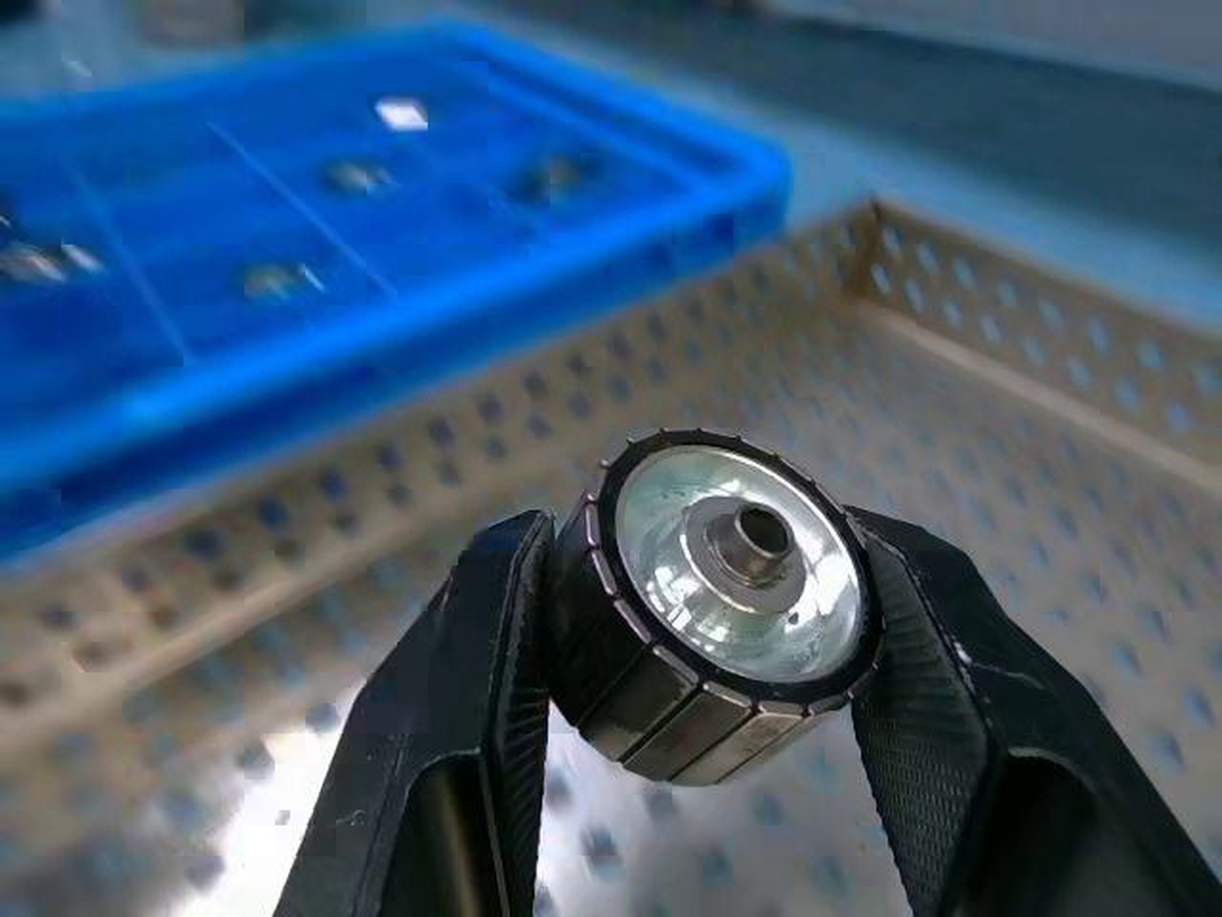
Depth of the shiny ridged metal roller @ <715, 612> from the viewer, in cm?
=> approx. 7.5 cm
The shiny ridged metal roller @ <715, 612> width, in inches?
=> approx. 1.6 in
